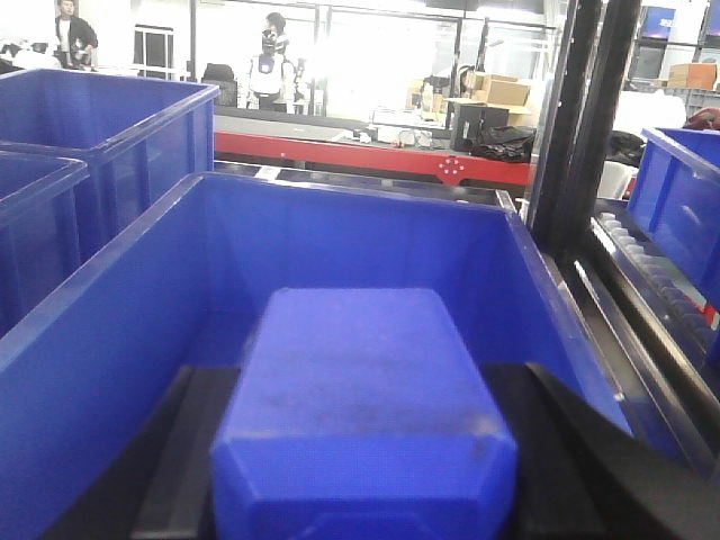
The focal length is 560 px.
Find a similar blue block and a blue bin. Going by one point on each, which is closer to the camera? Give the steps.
Similar blue block: at (363, 426), depth ≈ 7.4 cm
Blue bin: at (141, 132), depth ≈ 73.7 cm
Depths: 7.4 < 73.7
Answer: similar blue block
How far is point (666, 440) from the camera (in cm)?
57.5
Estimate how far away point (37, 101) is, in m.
1.003
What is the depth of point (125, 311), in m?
0.442
